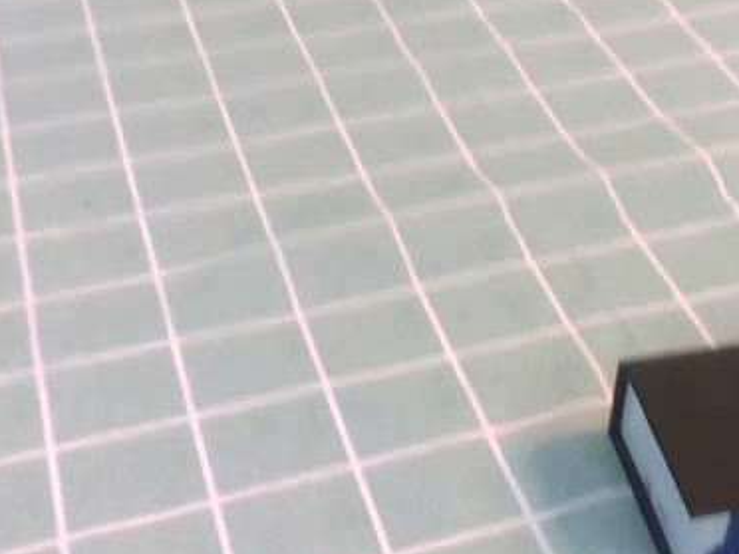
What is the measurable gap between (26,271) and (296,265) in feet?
0.339

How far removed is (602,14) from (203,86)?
204 mm

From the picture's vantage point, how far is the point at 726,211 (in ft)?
1.623

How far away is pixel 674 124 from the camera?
54.2cm

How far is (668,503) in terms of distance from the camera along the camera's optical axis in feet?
1.188

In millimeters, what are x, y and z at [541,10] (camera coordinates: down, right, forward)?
(-135, 88, 620)

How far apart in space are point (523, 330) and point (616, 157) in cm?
11.9

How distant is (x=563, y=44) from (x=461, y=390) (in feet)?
0.784

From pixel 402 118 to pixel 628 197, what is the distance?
4.41 inches

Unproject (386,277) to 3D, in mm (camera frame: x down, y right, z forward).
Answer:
(0, 7, 470)

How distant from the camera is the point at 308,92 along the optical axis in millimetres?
568

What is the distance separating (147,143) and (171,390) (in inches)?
5.94

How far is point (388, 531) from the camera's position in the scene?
378 millimetres

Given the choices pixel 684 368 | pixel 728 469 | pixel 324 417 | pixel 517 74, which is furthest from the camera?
pixel 517 74

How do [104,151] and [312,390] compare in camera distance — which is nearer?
[312,390]

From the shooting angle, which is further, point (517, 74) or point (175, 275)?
point (517, 74)

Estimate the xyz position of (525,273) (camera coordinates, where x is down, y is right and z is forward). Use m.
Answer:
(-0.002, 0.061, 0.470)

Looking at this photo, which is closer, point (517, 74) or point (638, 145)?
point (638, 145)

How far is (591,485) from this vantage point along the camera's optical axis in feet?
1.274

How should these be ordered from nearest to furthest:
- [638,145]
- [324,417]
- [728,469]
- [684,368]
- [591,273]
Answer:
1. [728,469]
2. [684,368]
3. [324,417]
4. [591,273]
5. [638,145]

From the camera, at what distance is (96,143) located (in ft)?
1.776

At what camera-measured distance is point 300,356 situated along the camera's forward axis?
1.441ft

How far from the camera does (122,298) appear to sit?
465mm
